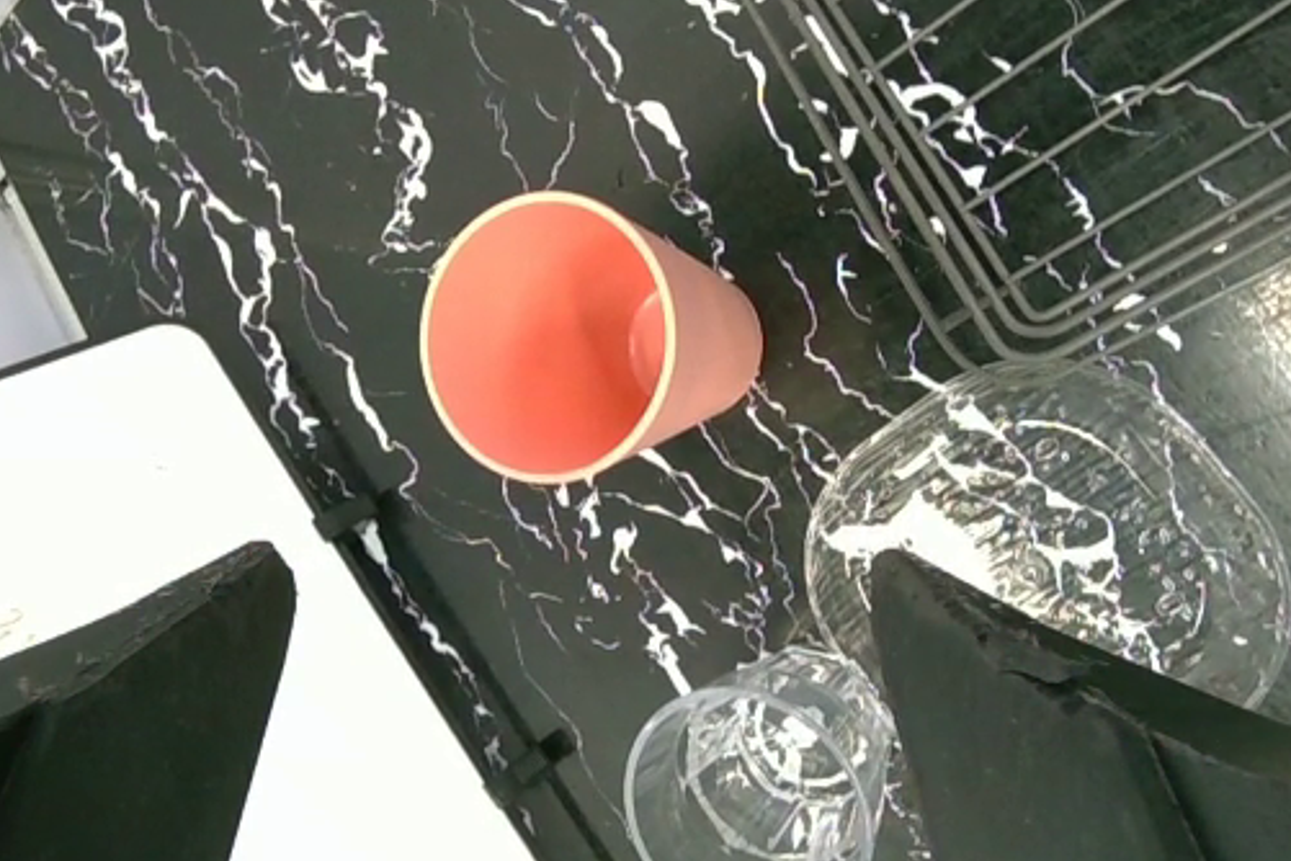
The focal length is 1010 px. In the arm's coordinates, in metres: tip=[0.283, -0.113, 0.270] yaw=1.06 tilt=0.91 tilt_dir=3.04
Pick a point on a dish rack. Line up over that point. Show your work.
Dish rack: pixel (1168, 29)
Spot straight below the gripper: (895, 449)
Gap right in the picture ≈ 0.086 m
Gap up in the picture ≈ 0.145 m
Picture right, in the arm's axes = (cos(yaw), sin(yaw)) = (cos(1.06), sin(1.06)) = (0.489, 0.872)
Picture up, in the arm's axes = (-sin(yaw), cos(yaw)) = (-0.872, 0.489)
Move = gap right × picture right + gap up × picture up = 0.086 × (0.489, 0.872) + 0.145 × (-0.872, 0.489) = (-0.084, 0.146) m
Goal = tip + move = (0.283, -0.113) + (-0.084, 0.146) = (0.199, 0.033) m
Distance to move = √((-0.084)² + 0.146²) = 0.168 m
Already lined up (within 0.02 m)? 0.168 ≥ 0.02, so no
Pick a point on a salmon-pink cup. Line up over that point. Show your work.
Salmon-pink cup: pixel (583, 341)
Spot straight below the gripper: (895, 449)
Gap right in the picture ≈ -0.116 m
Gap up in the picture ≈ 0.039 m
Picture right, in the arm's axes = (cos(yaw), sin(yaw)) = (cos(1.06), sin(1.06)) = (0.489, 0.872)
Picture up, in the arm's axes = (-sin(yaw), cos(yaw)) = (-0.872, 0.489)
Move = gap right × picture right + gap up × picture up = -0.116 × (0.489, 0.872) + 0.039 × (-0.872, 0.489) = (-0.091, -0.082) m
Goal = tip + move = (0.283, -0.113) + (-0.091, -0.082) = (0.192, -0.195) m
Distance to move = √((-0.091)² + (-0.082)²) = 0.122 m
Already lined up (within 0.02 m)? 0.122 ≥ 0.02, so no
